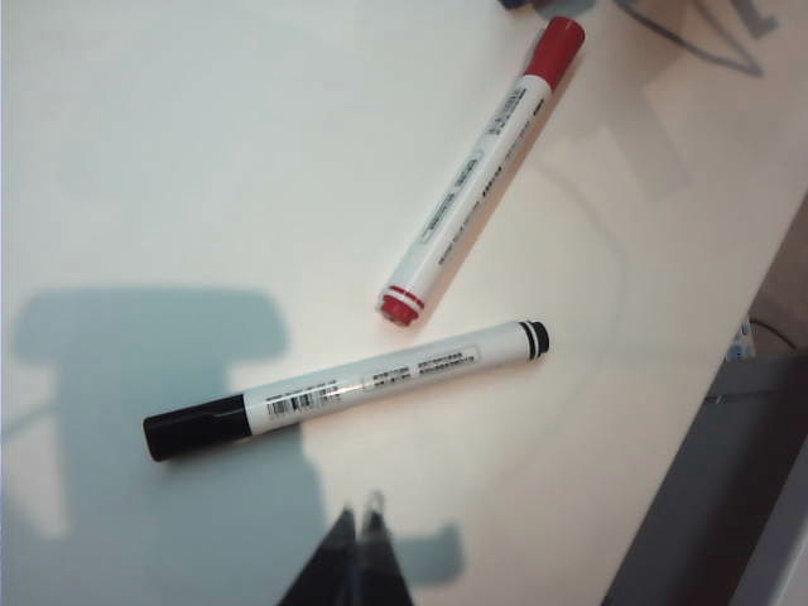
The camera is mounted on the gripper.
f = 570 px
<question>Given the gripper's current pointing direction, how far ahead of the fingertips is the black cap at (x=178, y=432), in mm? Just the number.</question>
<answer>76</answer>
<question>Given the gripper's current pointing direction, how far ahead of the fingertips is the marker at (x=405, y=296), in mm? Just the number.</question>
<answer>117</answer>
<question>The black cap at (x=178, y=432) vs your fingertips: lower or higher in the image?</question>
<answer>higher</answer>
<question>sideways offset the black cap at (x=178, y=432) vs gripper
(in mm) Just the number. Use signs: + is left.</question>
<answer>67</answer>
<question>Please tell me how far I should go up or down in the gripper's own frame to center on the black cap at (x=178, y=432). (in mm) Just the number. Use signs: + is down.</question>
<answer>45</answer>
